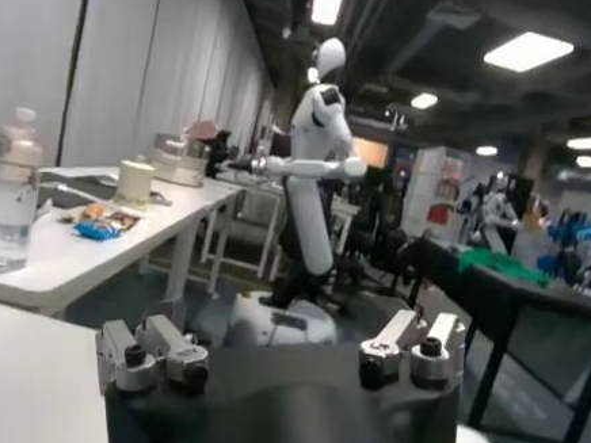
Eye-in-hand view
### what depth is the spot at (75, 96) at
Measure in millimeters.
2952 millimeters

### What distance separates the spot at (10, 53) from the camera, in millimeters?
2262 millimeters

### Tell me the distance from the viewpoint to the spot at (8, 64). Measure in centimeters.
227.0 centimeters

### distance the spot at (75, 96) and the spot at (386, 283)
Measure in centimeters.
289.1 centimeters

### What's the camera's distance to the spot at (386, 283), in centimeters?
405.6 centimeters

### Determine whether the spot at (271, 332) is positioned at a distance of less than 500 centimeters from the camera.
yes

